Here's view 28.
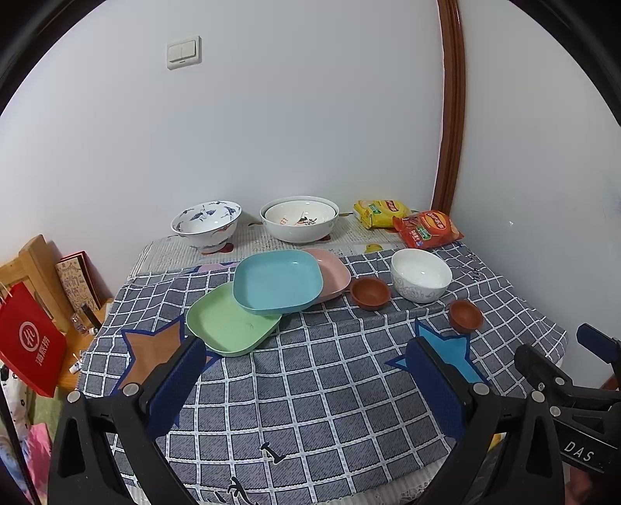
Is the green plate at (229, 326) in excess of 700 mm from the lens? no
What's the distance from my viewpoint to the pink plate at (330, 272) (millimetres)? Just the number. 475
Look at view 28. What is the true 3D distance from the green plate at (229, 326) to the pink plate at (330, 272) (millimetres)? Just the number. 221
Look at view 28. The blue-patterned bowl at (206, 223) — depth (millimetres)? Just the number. 604
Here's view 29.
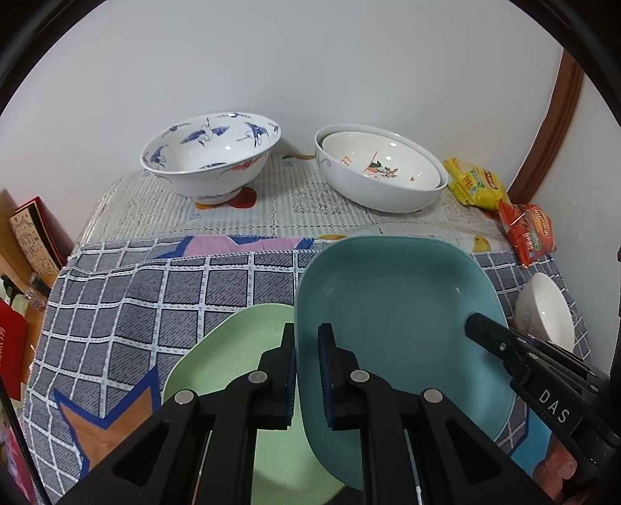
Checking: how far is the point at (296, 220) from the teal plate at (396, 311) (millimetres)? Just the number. 172
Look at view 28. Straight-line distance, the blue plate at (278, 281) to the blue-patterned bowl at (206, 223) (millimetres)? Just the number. 330
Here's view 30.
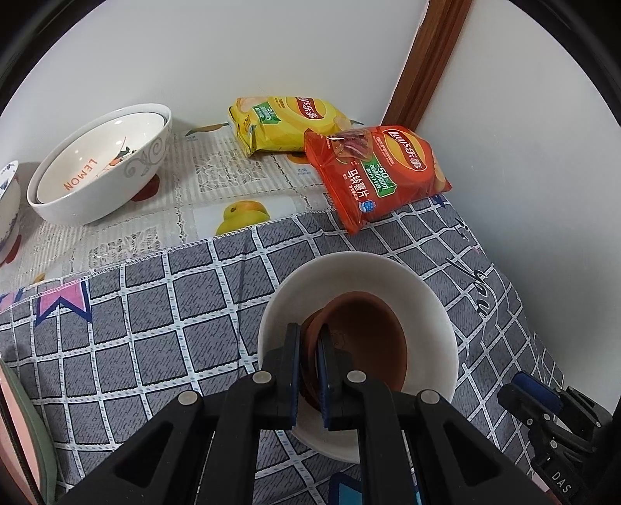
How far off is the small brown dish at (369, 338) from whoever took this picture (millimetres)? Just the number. 133
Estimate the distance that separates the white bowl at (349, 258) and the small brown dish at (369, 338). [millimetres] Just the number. 50
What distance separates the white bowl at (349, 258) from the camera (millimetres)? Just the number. 145
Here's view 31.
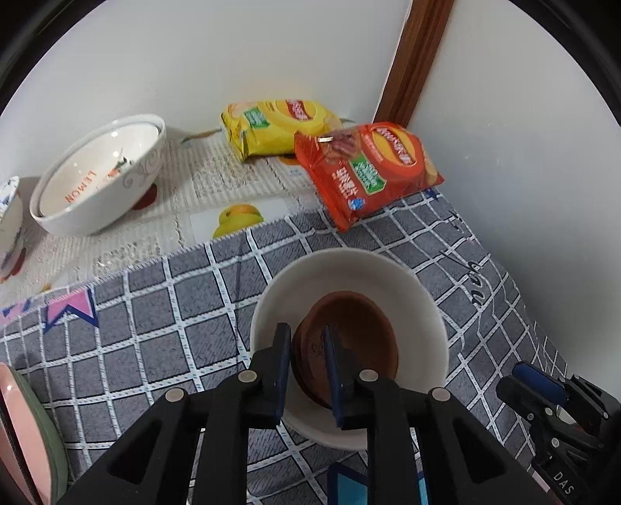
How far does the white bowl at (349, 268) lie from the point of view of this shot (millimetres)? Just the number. 160
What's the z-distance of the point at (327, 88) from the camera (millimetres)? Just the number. 351
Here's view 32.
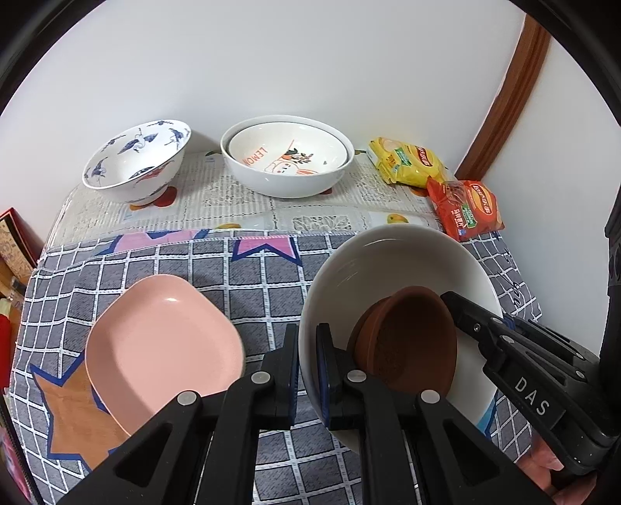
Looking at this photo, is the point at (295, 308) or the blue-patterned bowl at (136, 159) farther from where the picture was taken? blue-patterned bowl at (136, 159)
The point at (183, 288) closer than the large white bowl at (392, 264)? no
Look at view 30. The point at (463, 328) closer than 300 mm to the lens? yes
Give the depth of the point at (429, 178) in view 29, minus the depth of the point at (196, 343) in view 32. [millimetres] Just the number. 109
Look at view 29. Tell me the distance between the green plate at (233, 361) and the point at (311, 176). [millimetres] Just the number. 283
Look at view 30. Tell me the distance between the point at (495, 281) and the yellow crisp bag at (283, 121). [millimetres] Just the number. 323
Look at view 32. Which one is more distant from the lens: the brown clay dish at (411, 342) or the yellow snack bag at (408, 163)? yellow snack bag
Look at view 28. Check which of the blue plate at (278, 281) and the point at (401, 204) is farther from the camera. point at (401, 204)
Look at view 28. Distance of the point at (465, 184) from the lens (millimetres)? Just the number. 642
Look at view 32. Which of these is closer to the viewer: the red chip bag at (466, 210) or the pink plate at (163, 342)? pink plate
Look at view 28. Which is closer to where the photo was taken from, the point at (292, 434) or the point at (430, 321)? point at (292, 434)
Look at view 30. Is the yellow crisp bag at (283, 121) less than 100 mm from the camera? no
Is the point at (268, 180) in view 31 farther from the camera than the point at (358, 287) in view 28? no
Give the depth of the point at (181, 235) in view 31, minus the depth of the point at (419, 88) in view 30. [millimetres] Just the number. -145
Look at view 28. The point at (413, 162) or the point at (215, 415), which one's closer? point at (215, 415)
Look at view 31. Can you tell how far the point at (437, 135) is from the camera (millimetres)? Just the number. 379
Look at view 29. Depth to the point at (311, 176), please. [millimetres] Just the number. 344
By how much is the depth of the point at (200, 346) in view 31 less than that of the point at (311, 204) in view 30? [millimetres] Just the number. 77
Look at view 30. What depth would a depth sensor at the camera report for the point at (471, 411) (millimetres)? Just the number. 153
